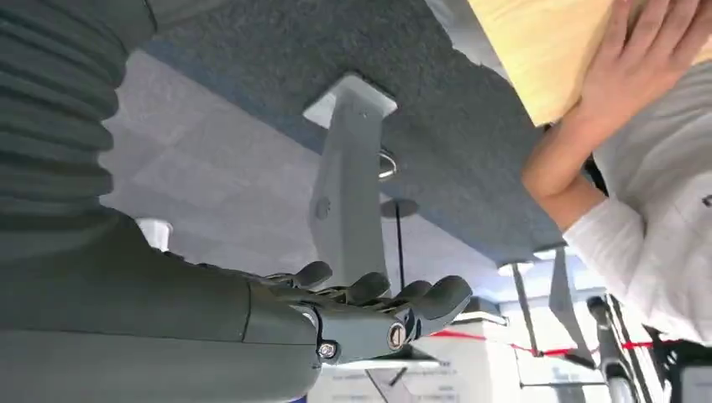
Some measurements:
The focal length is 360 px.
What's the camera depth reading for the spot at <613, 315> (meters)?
1.52 m
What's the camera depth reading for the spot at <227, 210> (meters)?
2.51 m
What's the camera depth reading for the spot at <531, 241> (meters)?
3.07 m
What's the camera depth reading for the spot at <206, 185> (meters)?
2.21 m
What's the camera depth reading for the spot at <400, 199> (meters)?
2.39 m
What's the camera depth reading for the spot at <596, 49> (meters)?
0.42 m
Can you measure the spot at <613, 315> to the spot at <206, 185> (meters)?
2.20 m
